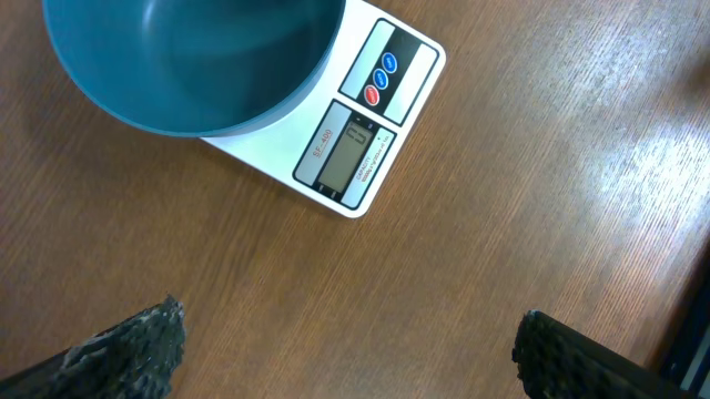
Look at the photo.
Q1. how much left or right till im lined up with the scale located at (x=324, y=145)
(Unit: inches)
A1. Left: 0.9 inches

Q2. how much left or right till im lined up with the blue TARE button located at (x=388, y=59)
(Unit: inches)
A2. Right: 1.0 inches

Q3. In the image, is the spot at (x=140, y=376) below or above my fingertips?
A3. Below

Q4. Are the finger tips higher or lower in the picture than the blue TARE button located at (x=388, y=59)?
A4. Lower

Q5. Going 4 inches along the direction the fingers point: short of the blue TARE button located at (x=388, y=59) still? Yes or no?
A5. Yes

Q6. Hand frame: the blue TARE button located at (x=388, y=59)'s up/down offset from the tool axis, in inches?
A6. Up: 1.9 inches

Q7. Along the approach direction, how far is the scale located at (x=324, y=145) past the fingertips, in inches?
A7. ~7.5 inches

